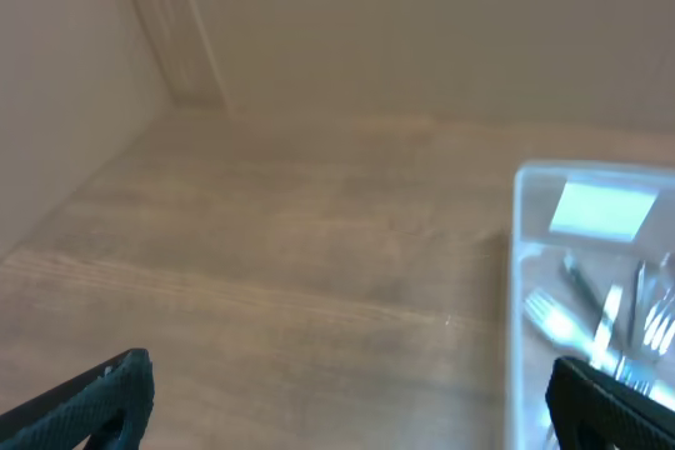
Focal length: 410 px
<question>quick check: the forks at 565,326 left or right of the tool tip</question>
<answer>Looks like right.</answer>
<question>Give me the range from the camera to the forks at 565,326.</question>
<answer>Somewhere near 37.8 centimeters.</answer>
